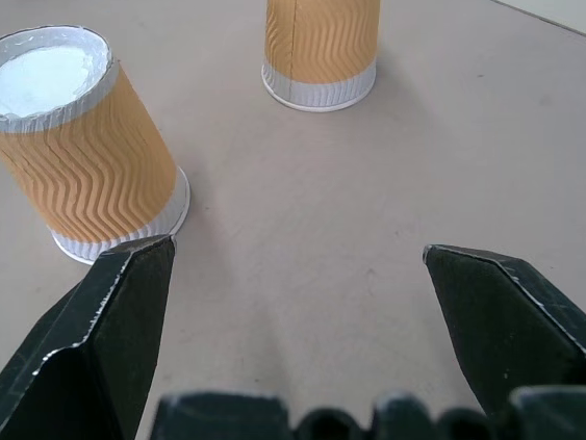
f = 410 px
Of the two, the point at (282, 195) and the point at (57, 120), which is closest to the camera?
The point at (57, 120)
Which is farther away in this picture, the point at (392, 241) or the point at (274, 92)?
The point at (274, 92)
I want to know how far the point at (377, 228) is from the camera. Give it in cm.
21.0cm
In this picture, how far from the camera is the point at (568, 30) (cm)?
30.1cm
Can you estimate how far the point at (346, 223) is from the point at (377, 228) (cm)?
1.6cm
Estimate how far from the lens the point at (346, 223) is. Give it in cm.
21.2cm
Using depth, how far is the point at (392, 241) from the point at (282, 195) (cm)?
6.2cm
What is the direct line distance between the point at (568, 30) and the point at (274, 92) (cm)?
21.6cm
